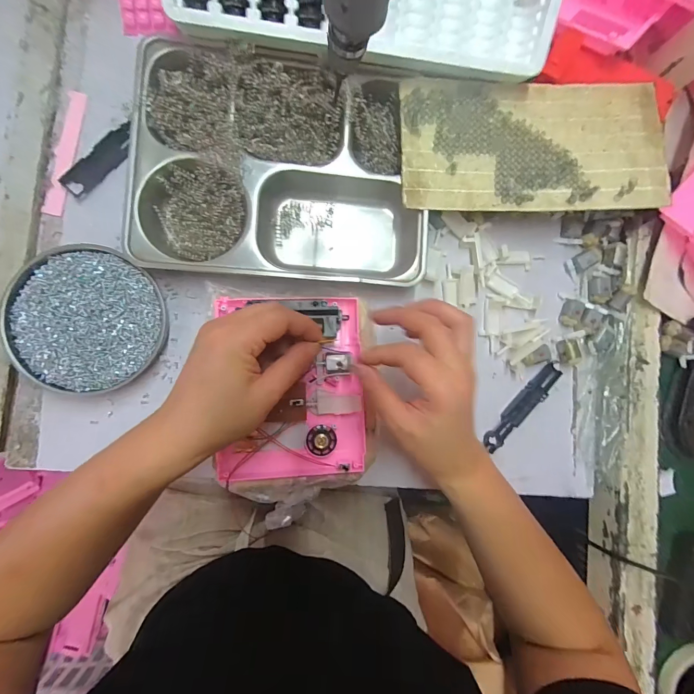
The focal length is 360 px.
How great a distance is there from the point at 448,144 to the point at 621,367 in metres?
0.308

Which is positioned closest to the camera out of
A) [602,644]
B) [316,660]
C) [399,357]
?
[399,357]

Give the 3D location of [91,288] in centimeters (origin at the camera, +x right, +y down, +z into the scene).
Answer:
(-23.7, -5.4, 33.1)

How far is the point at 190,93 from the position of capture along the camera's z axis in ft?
1.083

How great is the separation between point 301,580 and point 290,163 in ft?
1.417

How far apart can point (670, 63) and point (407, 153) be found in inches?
11.93

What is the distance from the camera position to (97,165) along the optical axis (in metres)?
0.353

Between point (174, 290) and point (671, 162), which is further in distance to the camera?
point (671, 162)

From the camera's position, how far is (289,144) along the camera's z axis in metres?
0.349

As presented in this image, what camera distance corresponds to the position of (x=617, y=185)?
0.359 meters

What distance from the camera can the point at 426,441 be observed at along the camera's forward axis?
10.45 inches

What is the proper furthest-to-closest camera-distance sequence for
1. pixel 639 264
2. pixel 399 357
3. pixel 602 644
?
pixel 639 264 → pixel 602 644 → pixel 399 357

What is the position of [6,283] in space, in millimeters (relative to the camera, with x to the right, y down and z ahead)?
(-307, -58, 322)

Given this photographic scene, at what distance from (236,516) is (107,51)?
1.661 ft

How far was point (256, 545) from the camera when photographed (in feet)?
1.369

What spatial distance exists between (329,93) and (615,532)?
1.810 ft

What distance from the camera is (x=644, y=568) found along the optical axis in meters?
0.384

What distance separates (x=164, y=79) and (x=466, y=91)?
290 mm

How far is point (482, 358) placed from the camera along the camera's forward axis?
0.394 m

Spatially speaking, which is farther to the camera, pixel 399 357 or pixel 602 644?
pixel 602 644

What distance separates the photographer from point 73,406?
0.342 meters

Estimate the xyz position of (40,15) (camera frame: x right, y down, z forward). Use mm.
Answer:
(-299, -323, 348)

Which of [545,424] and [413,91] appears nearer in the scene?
[413,91]
